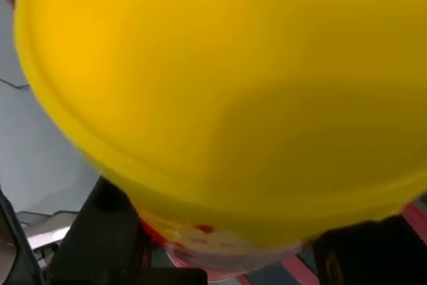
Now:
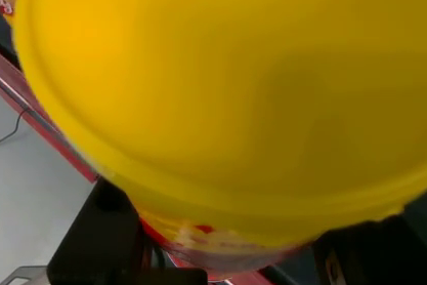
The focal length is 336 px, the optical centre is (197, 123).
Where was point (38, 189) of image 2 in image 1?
[60, 136]
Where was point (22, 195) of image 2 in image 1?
[43, 139]
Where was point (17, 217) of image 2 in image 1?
[36, 159]
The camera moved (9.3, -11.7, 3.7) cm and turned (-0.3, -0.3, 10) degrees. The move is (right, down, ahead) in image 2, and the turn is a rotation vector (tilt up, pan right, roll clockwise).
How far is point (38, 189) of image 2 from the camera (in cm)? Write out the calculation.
Same point in image 1: (60, 136)
Lens distortion: small
Corrected for the turn = (60, 136) rotated by (0.3, 0.3, -10) degrees = (66, 158)
Disparity in y = 158 - 189 = -31 px
Pixels from centre = 158 - 123 = 35 px
Depth = (focal length * move down - pixels from centre * move ahead) / disparity = (336 * (-11.7) - 35 * 3.7) / (-31) = (-3931.2 - 129.5) / (-31) = -4060.7 / (-31) = 131.0 cm
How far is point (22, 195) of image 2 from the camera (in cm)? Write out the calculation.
Same point in image 1: (43, 139)
Lens distortion: small
Corrected for the turn = (43, 139) rotated by (0.3, 0.3, -10) degrees = (50, 163)
Disparity in y = 163 - 195 = -32 px
Pixels from centre = 163 - 123 = 40 px
Depth = (focal length * move down - pixels from centre * move ahead) / disparity = (336 * (-11.7) - 40 * 3.7) / (-32) = (-3931.2 - 148) / (-32) = -4079.2 / (-32) = 127.5 cm
